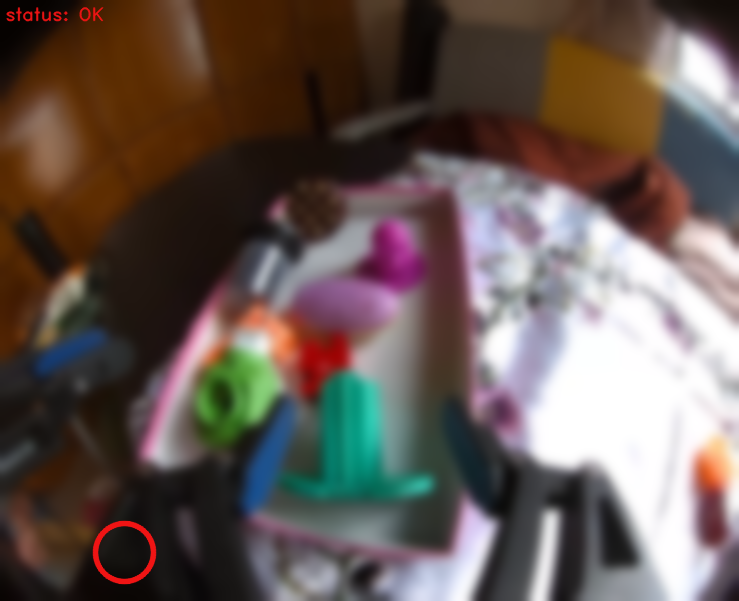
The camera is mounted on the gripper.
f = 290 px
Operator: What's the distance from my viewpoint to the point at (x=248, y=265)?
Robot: Approx. 20.1 cm
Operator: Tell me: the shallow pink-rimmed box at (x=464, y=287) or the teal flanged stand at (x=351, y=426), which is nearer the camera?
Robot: The teal flanged stand
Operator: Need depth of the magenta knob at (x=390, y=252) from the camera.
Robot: Approx. 20.6 cm
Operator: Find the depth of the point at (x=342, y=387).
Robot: Approx. 12.5 cm
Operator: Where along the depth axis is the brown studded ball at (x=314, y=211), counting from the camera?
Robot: Approx. 24.8 cm
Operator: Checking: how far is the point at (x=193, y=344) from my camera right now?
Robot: Approx. 18.2 cm
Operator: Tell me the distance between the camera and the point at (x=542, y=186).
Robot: Approx. 29.6 cm
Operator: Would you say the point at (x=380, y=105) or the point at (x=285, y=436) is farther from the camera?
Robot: The point at (x=380, y=105)
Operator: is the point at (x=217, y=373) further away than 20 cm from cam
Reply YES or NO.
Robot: NO
